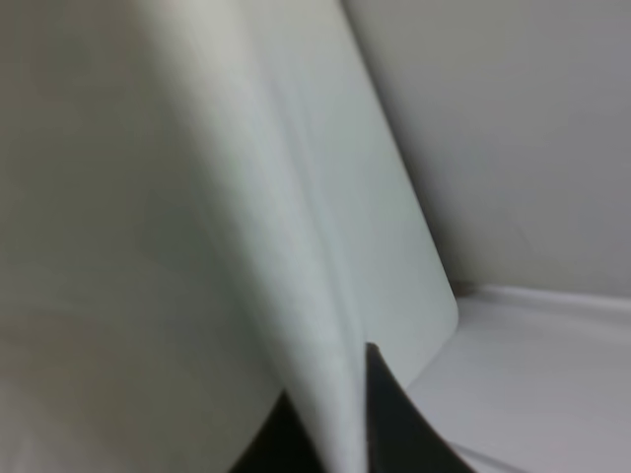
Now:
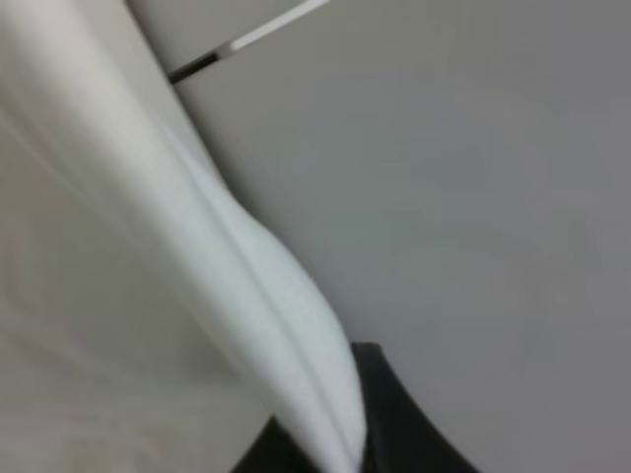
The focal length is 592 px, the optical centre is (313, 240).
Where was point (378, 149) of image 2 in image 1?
[465, 17]
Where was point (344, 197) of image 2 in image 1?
[438, 52]
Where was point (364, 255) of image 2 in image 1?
[445, 96]
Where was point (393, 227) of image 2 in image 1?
[468, 75]
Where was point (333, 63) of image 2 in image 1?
out of view
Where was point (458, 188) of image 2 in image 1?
[514, 48]
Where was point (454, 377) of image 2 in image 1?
[494, 188]
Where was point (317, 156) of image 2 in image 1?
[424, 21]
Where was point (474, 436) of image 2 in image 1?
[503, 233]
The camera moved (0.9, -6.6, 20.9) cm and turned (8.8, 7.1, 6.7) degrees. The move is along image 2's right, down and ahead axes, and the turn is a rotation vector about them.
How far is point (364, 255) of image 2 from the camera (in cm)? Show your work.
Same point in image 1: (445, 96)
Lens distortion: small
Without the rotation = (445, 96) rotated by (-8.8, -7.1, -6.7) degrees = (356, 182)
Parallax in y = 182 - 255 = -73 px
Pixels from centre = 182 - 240 = -58 px
Depth = (focal length × move down - pixels from centre × move ahead) / parallax = (592 × (-6.6) - (-58) × 20.9) / (-73) = (-3907.2 - (-1212.2)) / (-73) = -2695 / (-73) = 36.9 cm
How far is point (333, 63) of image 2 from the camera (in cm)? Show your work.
Same point in image 1: out of view, so can't triangulate
Estimated depth ≈ 31.4 cm
